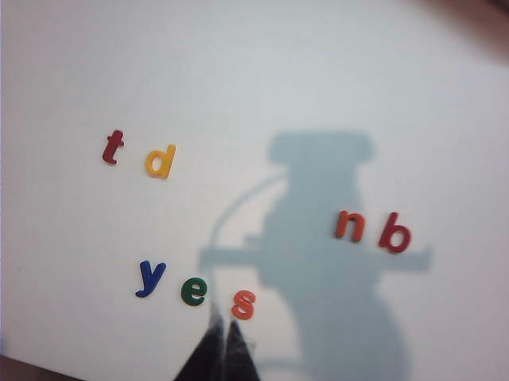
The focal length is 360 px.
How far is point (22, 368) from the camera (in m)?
0.344
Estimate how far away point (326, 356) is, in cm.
31.5
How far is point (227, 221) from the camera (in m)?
0.330
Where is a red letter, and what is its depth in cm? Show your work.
Location: (384, 242)
Opposite edges: (384, 228), (410, 239)
Size in the image = √((410 − 384)² + (239 − 228)²) = 28 px
True size ≈ 2.3 cm
Depth = focal length × true size ÷ size in the image = 360 × 2.3 ÷ 28 = 29.6 cm
